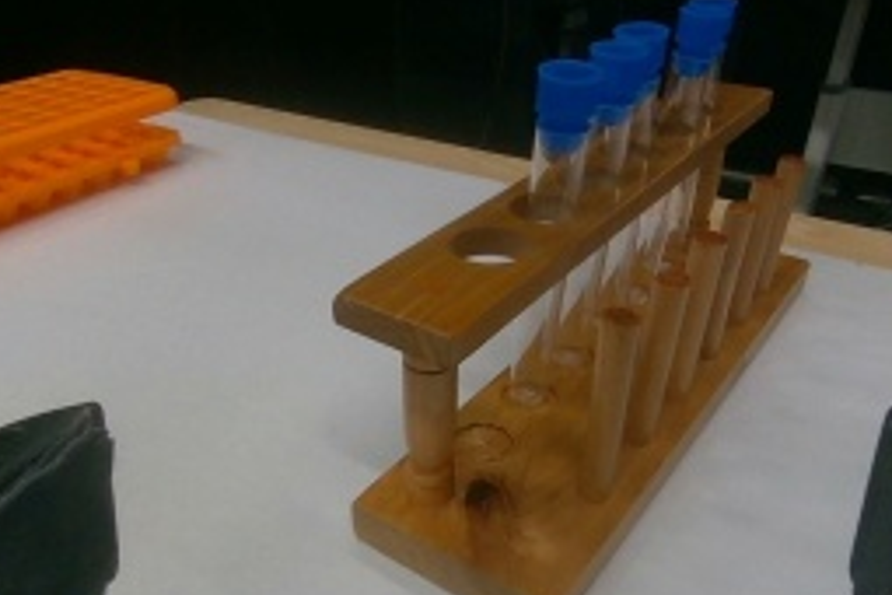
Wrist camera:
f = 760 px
Input: From the wooden test-tube rack seen at (480, 512), which vertical direction in the image leads to the blue cap seen at (568, 92)? Say up or down.
Output: Up
Input: Fingers open to 3 cm. Is the blue cap seen at (568, 92) too wide for them? Return a boolean.
Output: False
